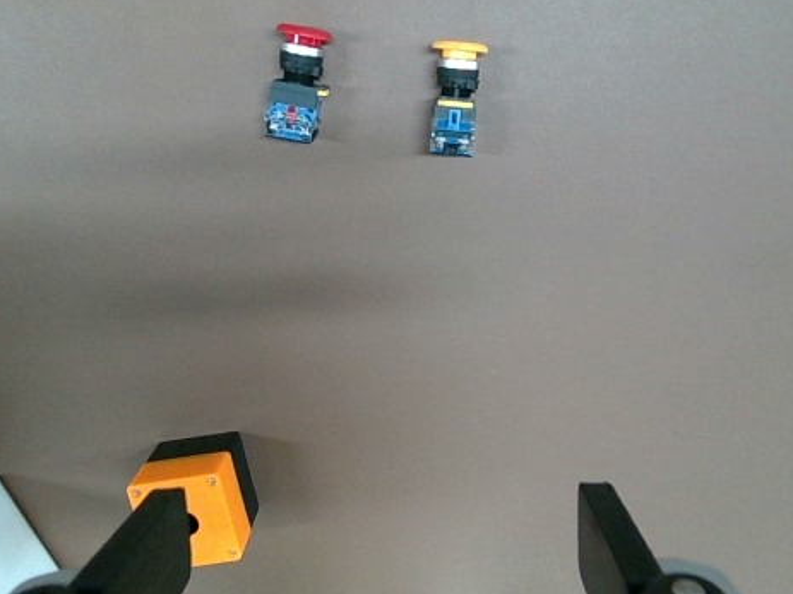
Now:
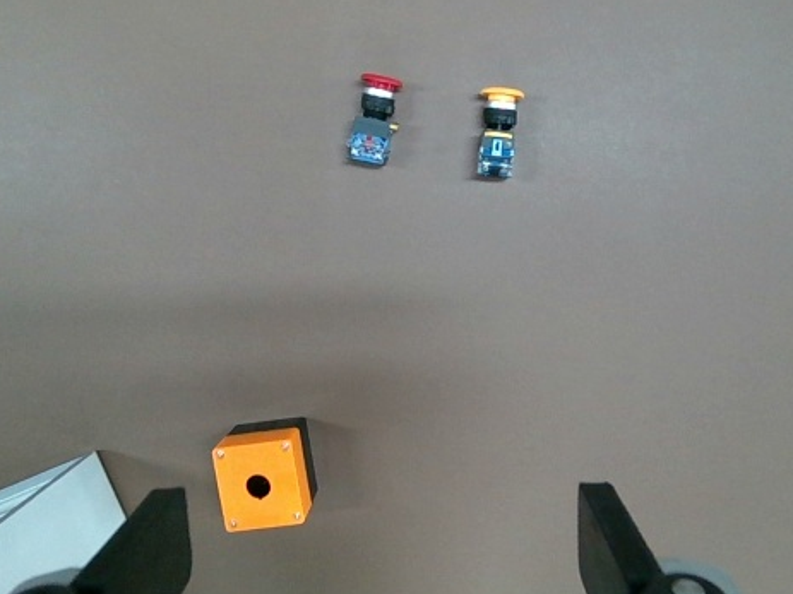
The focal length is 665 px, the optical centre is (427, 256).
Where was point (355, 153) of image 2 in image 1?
[275, 128]
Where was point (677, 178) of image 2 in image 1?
[674, 149]
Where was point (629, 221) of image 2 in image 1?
[615, 201]
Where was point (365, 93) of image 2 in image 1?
[284, 50]
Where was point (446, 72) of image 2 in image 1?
[388, 17]
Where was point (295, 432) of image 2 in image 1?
[225, 457]
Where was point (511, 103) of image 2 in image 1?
[471, 61]
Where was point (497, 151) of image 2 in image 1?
[454, 125]
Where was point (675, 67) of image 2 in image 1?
[679, 8]
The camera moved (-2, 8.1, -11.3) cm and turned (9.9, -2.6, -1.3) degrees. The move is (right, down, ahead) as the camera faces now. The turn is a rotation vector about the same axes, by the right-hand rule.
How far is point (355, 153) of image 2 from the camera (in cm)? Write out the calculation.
Same point in image 1: (275, 128)
Lens distortion: small
Corrected for the turn = (275, 128) rotated by (-9.9, 2.6, 1.3) degrees = (311, 242)
Disparity in y = 242 - 153 = 89 px
Pixels from centre = 242 - 256 = -14 px
Depth = (focal length * move down - pixels from centre * move ahead) / disparity = (665 * 8.1 - (-14) * (-11.3)) / 89 = (5386.5 - 158.2) / 89 = 5228.3 / 89 = 58.7 cm
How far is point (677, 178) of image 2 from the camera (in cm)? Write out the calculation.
Same point in image 1: (674, 149)
Lens distortion: small
Corrected for the turn = (674, 149) rotated by (-9.9, 2.6, 1.3) degrees = (707, 270)
Disparity in y = 270 - 178 = 92 px
Pixels from centre = 270 - 256 = 14 px
Depth = (focal length * move down - pixels from centre * move ahead) / disparity = (665 * 8.1 - 14 * (-11.3)) / 92 = (5386.5 - (-158.2)) / 92 = 5544.7 / 92 = 60.3 cm
